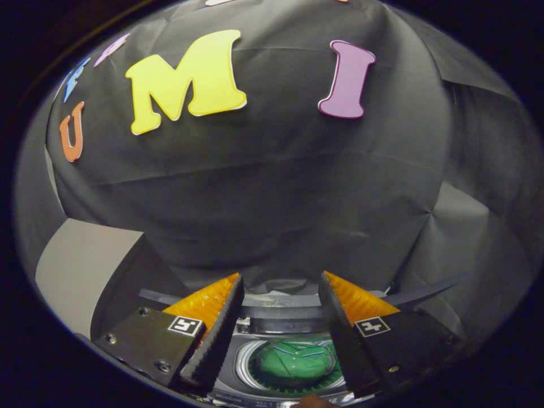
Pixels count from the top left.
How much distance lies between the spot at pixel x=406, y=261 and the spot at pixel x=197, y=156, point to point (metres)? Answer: Just about 0.796 m.
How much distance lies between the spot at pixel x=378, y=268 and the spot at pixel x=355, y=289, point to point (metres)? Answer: Just about 0.612 m.
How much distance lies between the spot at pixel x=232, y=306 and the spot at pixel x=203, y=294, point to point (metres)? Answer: Just about 0.024 m.
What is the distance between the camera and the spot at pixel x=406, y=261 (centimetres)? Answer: Its depth is about 51.3 cm.
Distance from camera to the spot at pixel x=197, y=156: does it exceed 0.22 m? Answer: yep
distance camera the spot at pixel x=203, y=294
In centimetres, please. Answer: It's 10.6 cm away.
